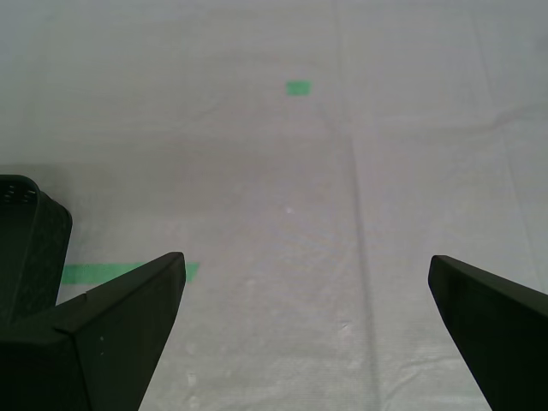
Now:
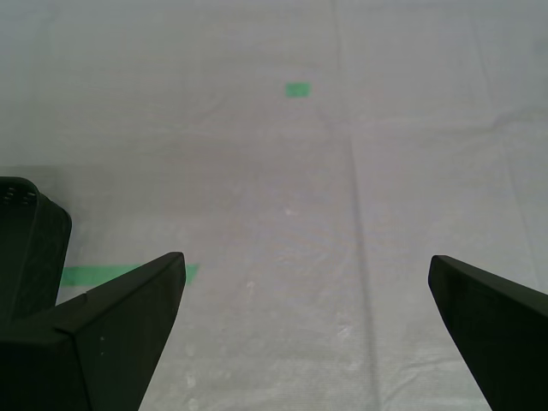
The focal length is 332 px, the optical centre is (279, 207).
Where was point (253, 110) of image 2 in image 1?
[253, 109]
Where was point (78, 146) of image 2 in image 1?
[78, 145]
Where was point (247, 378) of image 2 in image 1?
[248, 376]
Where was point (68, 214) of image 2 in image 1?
[69, 212]
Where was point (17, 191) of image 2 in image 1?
[17, 189]
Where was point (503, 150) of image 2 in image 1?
[503, 148]
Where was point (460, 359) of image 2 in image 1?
[459, 358]
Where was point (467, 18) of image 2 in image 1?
[468, 16]
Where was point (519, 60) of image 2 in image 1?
[519, 59]
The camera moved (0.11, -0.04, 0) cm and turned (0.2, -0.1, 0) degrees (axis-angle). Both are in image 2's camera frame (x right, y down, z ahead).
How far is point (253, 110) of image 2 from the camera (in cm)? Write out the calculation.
Match in image 1: (253, 109)
Lens distortion: small
Corrected for the turn = (253, 109) rotated by (-0.2, 0.1, 0) degrees = (254, 110)
Disparity in x = 254 - 253 = 1 px, too small to triangulate
Depth by eye ≈ 37.6 cm
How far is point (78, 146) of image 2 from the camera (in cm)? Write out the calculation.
Match in image 1: (78, 145)
Lens distortion: small
Corrected for the turn = (78, 145) rotated by (-0.2, 0.1, 0) degrees = (79, 146)
Disparity in x = 79 - 78 = 1 px, too small to triangulate
Depth by eye ≈ 36.0 cm
